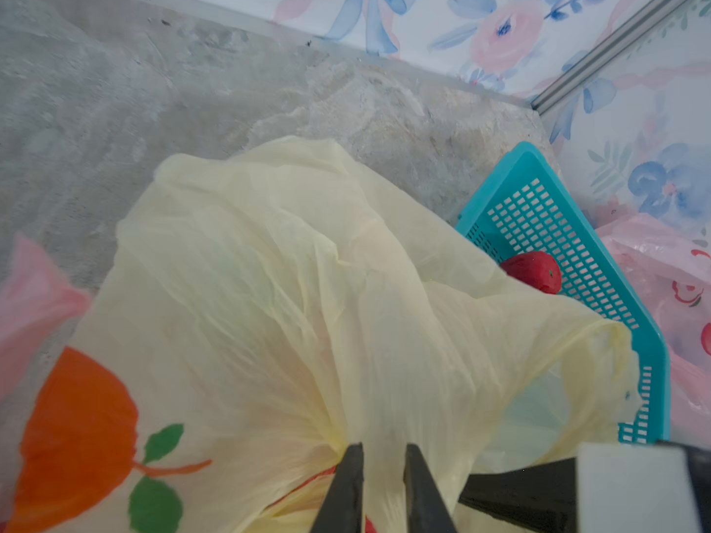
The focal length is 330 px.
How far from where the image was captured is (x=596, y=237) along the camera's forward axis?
41.0 centimetres

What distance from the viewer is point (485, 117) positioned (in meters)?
0.56

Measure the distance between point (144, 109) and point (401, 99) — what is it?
308 millimetres

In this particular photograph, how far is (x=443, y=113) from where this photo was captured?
19.70 inches

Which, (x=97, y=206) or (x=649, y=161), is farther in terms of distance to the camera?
(x=649, y=161)

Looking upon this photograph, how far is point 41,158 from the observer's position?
0.25 meters

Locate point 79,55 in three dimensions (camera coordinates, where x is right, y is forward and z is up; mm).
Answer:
(-214, 281, 156)

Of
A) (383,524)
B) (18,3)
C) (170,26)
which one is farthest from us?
(170,26)

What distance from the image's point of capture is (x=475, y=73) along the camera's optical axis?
1.908ft

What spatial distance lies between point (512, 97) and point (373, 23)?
36.3 centimetres

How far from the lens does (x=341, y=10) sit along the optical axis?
417 mm

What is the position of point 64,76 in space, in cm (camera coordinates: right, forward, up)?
(-21.8, 27.2, 13.5)

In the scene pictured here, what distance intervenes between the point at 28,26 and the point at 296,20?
9.89 inches

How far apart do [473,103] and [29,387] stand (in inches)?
24.23

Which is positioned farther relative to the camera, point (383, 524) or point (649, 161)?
point (649, 161)

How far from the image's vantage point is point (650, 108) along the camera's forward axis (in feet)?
1.84

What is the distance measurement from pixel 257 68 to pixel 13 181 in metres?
0.22

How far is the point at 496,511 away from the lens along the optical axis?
0.14 metres

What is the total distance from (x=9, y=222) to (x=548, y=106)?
848 millimetres

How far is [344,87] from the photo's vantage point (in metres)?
0.41

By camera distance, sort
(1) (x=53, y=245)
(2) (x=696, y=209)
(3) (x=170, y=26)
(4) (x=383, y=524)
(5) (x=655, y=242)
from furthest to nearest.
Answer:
(2) (x=696, y=209)
(5) (x=655, y=242)
(3) (x=170, y=26)
(1) (x=53, y=245)
(4) (x=383, y=524)

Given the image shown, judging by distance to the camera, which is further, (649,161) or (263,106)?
(649,161)

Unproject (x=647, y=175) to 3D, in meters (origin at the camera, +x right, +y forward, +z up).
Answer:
(0.555, 0.577, 0.161)
